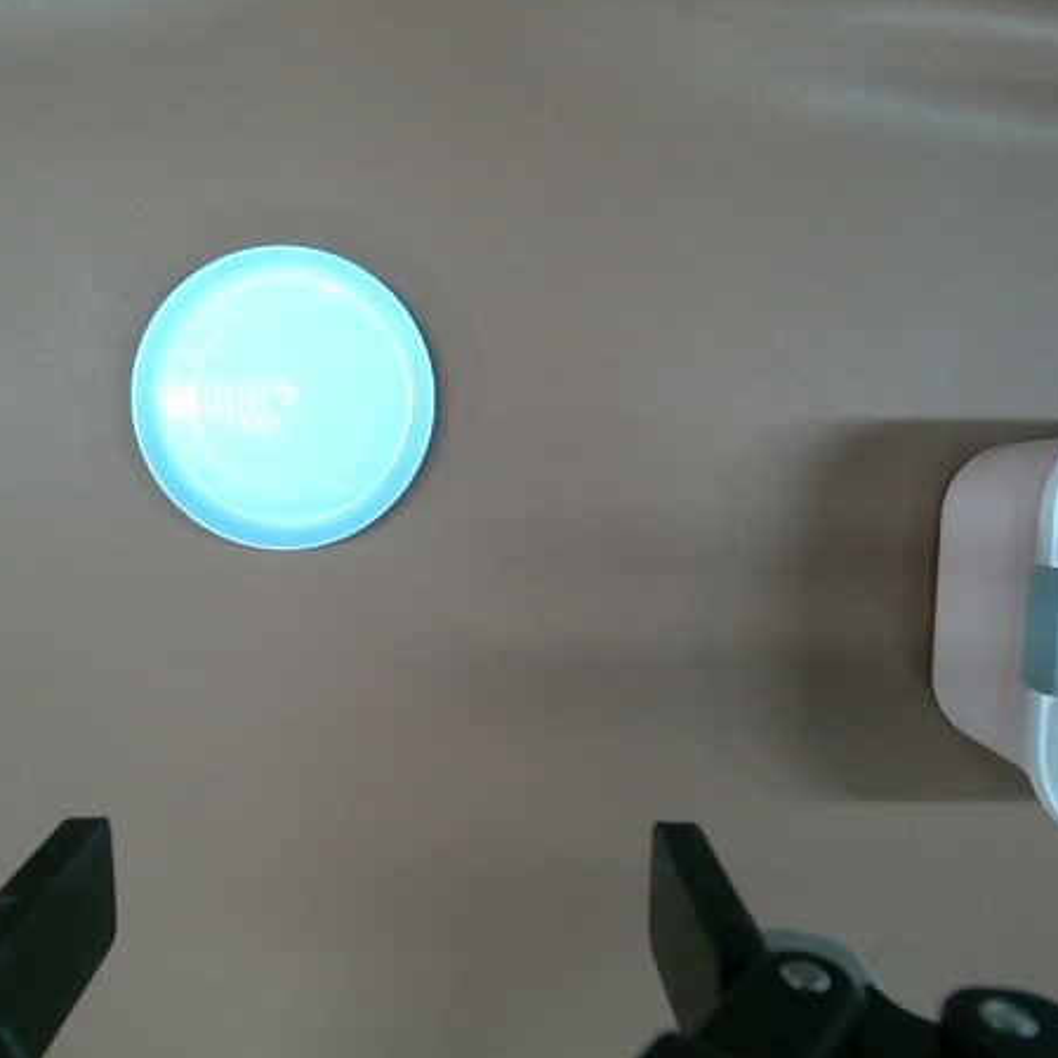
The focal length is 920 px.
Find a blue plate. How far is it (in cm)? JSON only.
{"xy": [281, 371], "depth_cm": 57.1}
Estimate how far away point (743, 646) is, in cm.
60.7
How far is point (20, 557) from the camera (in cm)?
57.6
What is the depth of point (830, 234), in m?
0.59
